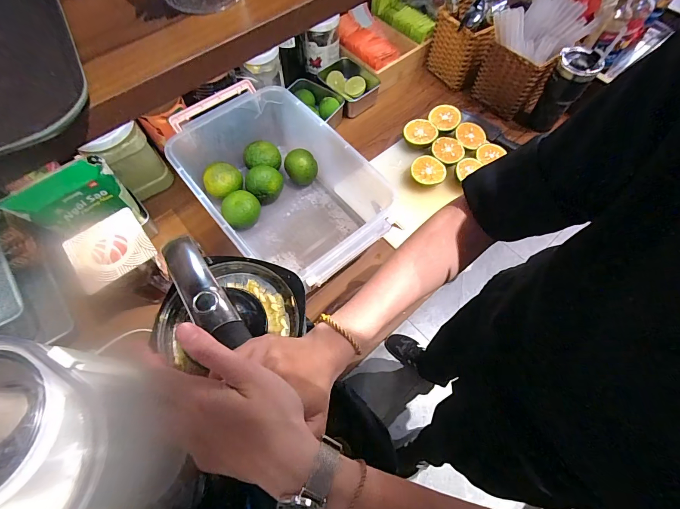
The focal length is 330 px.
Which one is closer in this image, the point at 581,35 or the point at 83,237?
the point at 83,237

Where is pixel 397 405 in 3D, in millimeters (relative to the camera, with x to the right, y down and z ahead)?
(213, 565, 1231)

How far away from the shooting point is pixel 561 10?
657 millimetres

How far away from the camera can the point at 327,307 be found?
1.927 feet

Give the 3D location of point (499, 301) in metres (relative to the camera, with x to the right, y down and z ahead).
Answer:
(0.233, 0.068, 0.482)

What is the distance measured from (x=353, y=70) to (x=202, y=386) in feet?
2.616

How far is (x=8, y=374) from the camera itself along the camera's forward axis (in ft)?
1.210

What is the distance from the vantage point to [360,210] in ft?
2.242

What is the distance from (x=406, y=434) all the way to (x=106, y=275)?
1.099m

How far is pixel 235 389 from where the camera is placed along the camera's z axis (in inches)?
8.81

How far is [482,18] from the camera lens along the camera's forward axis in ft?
2.306

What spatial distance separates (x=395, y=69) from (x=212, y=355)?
0.780 meters

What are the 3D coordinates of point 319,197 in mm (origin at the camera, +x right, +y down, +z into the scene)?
(-42, -118, 684)

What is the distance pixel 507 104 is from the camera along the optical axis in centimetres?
75.3

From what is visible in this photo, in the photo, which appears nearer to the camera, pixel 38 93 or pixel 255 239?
pixel 38 93

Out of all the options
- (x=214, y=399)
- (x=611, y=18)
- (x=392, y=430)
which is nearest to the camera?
(x=214, y=399)

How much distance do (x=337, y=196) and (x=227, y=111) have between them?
10.29 inches

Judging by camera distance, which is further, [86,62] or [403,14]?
[403,14]

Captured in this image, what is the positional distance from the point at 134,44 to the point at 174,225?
35.5 centimetres

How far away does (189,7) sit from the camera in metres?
0.407

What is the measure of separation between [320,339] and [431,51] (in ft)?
2.636

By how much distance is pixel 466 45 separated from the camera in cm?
71.9

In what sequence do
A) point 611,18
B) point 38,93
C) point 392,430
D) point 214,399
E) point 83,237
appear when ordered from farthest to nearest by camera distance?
point 392,430, point 611,18, point 83,237, point 38,93, point 214,399
